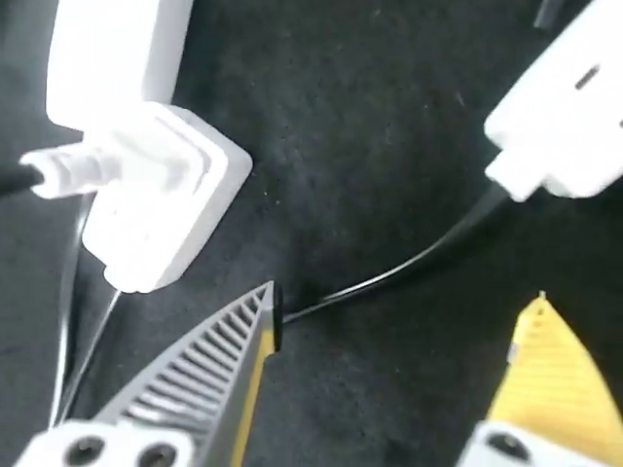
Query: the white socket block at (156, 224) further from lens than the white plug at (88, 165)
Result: Yes
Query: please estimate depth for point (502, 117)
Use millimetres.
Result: Approx. 100 mm
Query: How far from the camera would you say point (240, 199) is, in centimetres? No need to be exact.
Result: Approx. 13 cm
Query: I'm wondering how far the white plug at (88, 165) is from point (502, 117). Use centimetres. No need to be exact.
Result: Approx. 9 cm
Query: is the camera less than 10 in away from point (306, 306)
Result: Yes
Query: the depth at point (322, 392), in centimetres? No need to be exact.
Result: Approx. 13 cm
